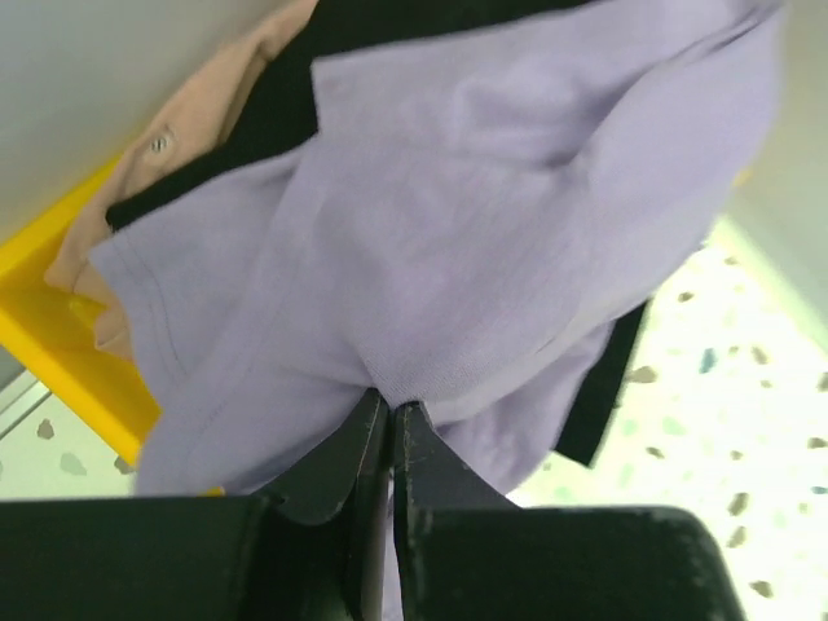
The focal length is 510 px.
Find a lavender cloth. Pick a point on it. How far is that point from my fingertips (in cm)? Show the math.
Where the fingertips would meet: at (394, 398), depth ≈ 14.8 cm
Lavender cloth: at (501, 184), depth ≈ 16.3 cm
Ahead = object depth - fingertip depth = 16.3 - 14.8 = 1.5 cm
Right of the fingertips ≈ 3.4 cm
Down from the fingertips ≈ -6.7 cm
Distance = √(ahead² + right² + down²) = √(1.5² + 3.4² + (-6.7)²) = 7.7 cm
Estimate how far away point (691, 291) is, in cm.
36.5
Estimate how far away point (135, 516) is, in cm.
3.3
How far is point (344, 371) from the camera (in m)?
0.149
